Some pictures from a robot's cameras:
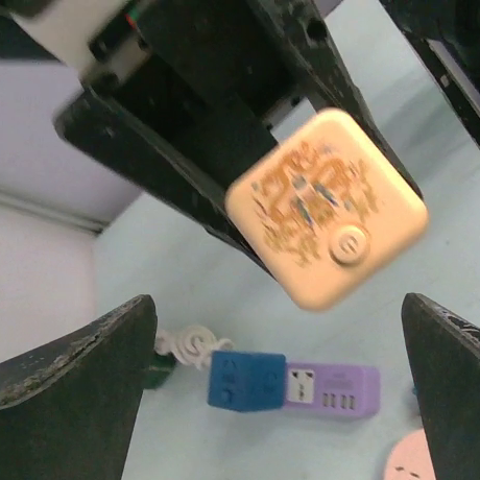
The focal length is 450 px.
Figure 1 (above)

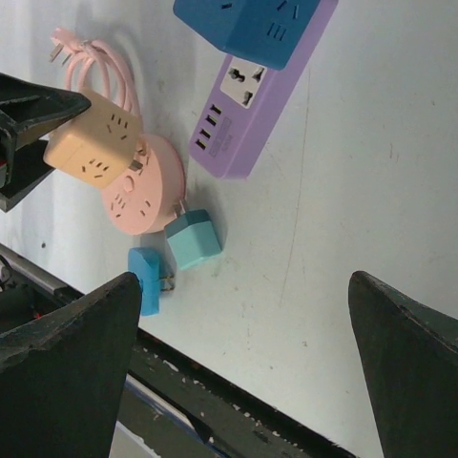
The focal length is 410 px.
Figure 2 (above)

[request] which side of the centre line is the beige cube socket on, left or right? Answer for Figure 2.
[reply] left
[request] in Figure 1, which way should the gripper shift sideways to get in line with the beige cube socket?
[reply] right
